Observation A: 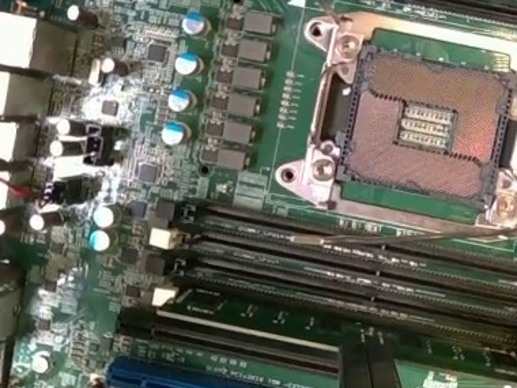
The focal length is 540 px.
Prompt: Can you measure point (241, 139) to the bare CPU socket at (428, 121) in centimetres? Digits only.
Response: 7.1

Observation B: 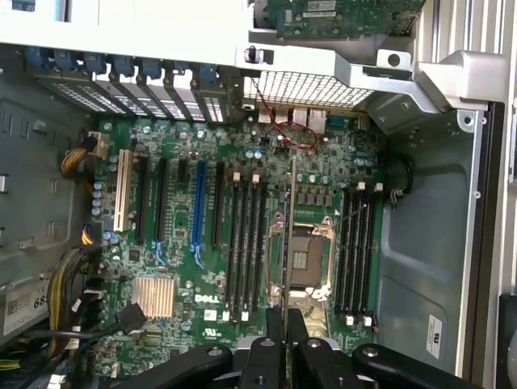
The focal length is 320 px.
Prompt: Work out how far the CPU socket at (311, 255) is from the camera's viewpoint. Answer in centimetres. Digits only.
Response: 35.8

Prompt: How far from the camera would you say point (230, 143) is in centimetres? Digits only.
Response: 35.4

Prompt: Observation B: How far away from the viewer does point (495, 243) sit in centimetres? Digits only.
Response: 21.3

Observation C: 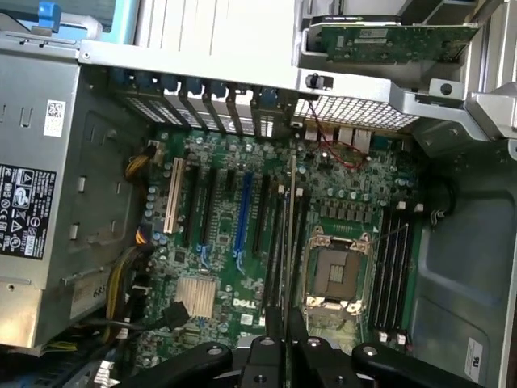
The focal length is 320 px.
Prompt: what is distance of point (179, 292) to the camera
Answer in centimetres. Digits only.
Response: 36.2

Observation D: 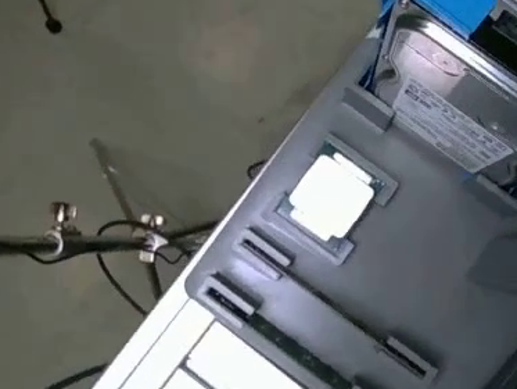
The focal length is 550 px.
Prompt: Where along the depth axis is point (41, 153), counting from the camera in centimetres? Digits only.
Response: 131.8

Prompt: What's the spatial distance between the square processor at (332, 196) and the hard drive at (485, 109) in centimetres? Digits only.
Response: 12.7

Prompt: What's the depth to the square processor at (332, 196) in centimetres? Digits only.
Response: 33.7

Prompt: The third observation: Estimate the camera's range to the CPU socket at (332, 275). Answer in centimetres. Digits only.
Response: 36.7

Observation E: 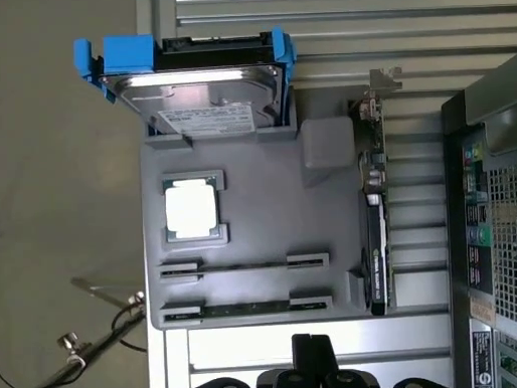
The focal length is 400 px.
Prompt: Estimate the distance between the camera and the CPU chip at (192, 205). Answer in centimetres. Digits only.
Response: 34.5

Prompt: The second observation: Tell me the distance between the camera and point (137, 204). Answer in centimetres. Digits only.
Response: 34.7

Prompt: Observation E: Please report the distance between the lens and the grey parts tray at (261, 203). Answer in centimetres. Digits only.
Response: 35.6

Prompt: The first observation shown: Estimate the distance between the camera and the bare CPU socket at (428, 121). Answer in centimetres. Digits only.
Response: 19.6

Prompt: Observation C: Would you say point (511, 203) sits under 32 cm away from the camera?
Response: Yes.

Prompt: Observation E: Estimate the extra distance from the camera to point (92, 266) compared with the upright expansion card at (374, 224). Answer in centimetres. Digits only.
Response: 96.3

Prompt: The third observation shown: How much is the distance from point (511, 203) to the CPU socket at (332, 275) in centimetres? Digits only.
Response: 18.7

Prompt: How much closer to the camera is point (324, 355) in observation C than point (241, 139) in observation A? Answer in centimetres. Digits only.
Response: 10.2

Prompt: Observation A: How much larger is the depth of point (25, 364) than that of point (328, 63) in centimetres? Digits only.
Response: 3.7

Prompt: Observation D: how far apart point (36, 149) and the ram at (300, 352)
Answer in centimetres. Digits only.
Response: 114.0

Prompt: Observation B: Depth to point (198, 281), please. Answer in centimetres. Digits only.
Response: 35.2

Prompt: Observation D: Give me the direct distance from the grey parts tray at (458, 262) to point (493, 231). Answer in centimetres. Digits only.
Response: 3.0

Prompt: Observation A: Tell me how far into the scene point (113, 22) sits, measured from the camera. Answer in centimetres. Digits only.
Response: 21.1

